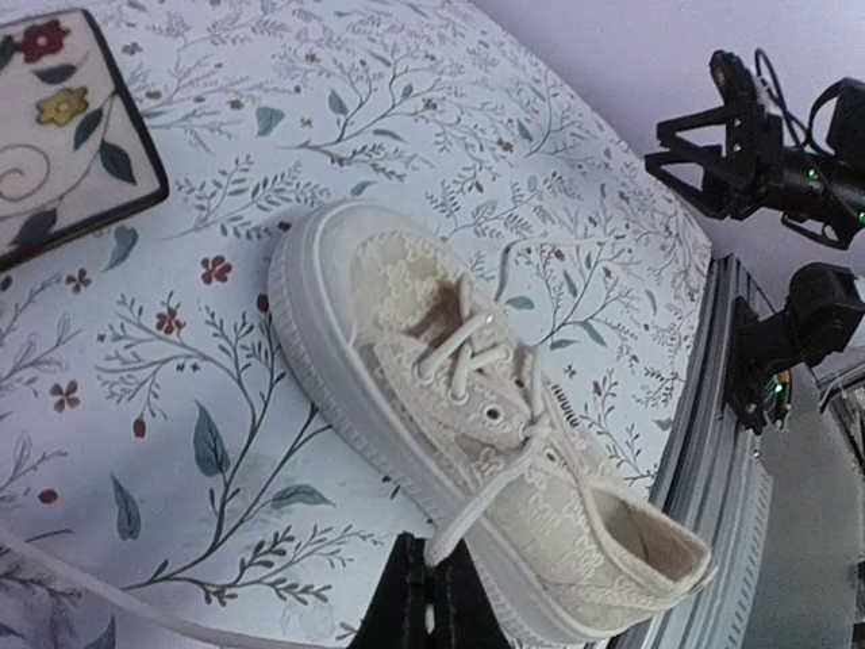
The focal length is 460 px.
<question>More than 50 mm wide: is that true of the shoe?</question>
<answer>Yes.</answer>
